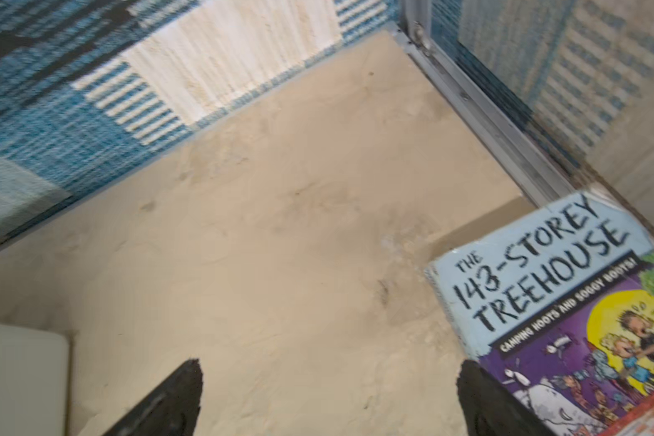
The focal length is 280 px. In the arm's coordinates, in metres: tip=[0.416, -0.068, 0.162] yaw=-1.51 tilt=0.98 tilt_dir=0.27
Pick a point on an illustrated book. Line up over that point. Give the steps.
Illustrated book: at (583, 319)
Spot straight below the gripper: (383, 378)
Gap right in the image ≈ 0.132 m
Gap up in the image ≈ 0.031 m
Image right, in the arm's axes = (cos(yaw), sin(yaw)) = (cos(-1.51), sin(-1.51)) = (0.061, -0.998)
Image up, in the arm's axes = (-sin(yaw), cos(yaw)) = (0.998, 0.061)
Move = gap right * image right + gap up * image up = 0.132 * (0.061, -0.998) + 0.031 * (0.998, 0.061) = (0.039, -0.130) m
New position = tip + move = (0.416, -0.068) + (0.039, -0.130) = (0.455, -0.198) m
Length of the move = sqrt(0.039^2 + (-0.130)^2) = 0.136 m
Lined up before the move (within 0.02 m)? 0.136 >= 0.02, so no
